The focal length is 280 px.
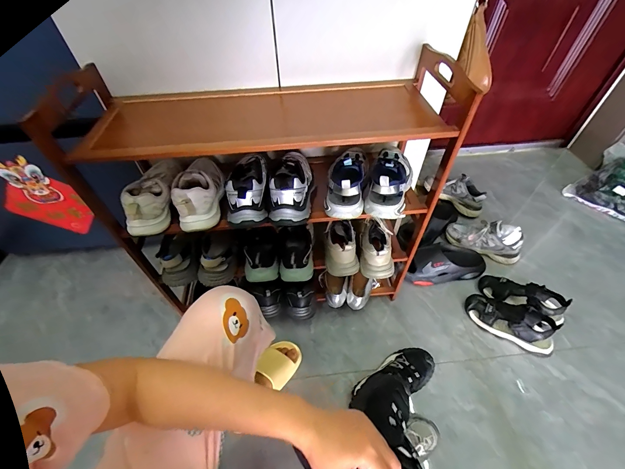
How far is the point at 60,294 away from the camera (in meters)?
0.826

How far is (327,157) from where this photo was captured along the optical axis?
74.8 centimetres

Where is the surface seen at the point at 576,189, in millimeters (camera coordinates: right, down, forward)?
(1099, -188, 1173)

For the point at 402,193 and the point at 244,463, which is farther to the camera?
the point at 244,463

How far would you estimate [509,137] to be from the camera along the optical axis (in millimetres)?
1400

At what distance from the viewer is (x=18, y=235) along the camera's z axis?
938 mm

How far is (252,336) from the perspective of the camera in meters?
0.457

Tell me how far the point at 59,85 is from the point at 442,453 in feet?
3.754

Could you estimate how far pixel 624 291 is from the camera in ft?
3.401

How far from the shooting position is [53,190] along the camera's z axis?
0.826 meters

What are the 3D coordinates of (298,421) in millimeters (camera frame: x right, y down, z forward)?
(-16, 213, 320)

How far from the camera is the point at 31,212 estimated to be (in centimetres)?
88.1

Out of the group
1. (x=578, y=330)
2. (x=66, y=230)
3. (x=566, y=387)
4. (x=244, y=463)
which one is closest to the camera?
(x=244, y=463)

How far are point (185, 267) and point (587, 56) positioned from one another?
1657 mm

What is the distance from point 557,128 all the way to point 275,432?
1732mm

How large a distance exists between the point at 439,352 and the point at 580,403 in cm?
34.0

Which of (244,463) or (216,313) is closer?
(216,313)

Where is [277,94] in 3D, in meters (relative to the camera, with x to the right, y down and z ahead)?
(-0.076, -0.303, 0.609)

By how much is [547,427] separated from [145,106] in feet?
3.929

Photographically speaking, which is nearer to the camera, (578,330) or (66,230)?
(578,330)

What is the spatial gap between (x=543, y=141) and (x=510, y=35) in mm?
571

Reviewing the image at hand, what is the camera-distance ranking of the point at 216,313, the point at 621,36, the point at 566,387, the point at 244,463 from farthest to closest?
the point at 621,36 → the point at 566,387 → the point at 244,463 → the point at 216,313

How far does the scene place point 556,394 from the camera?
725 mm
